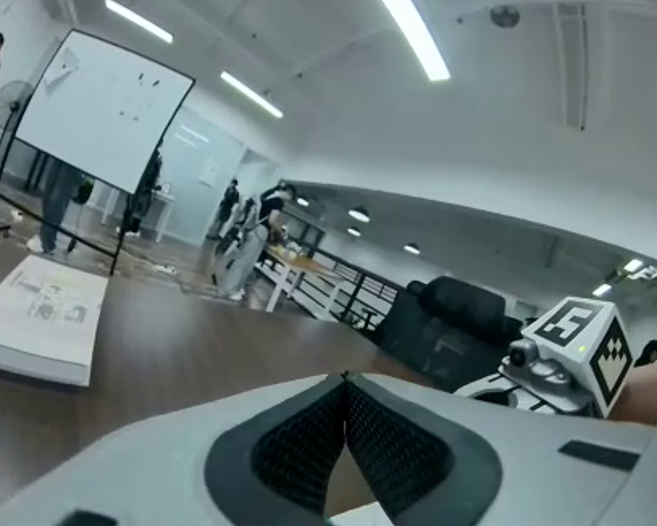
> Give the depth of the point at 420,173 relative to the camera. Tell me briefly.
The point at 420,173 sits 3047 millimetres from the camera.
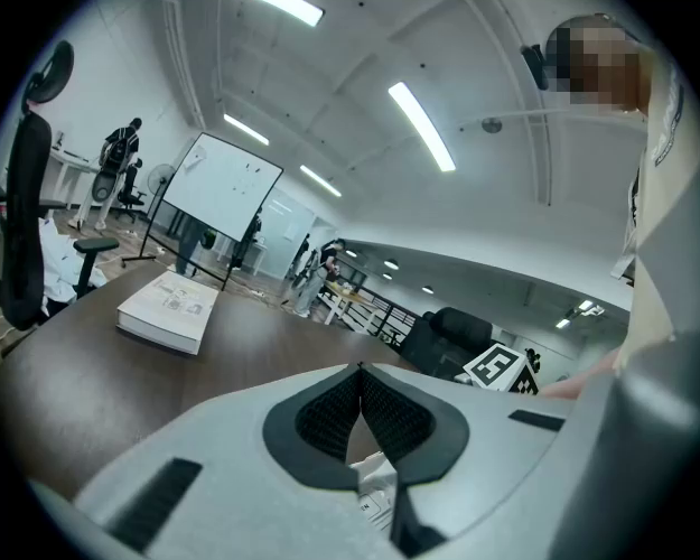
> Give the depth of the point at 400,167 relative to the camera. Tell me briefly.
The point at 400,167 sits 3203 millimetres from the camera.
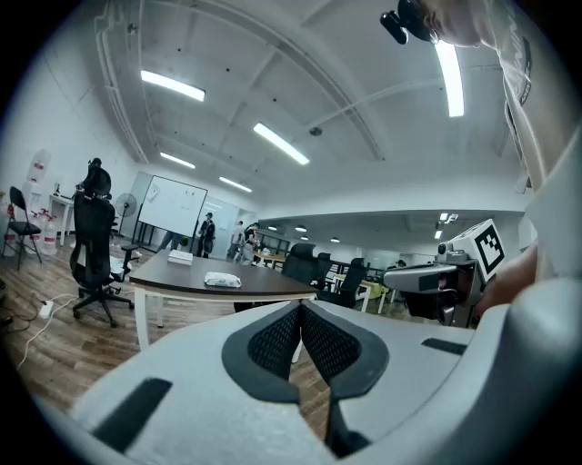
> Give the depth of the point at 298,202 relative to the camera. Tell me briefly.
The point at 298,202 sits 4453 millimetres from the camera.
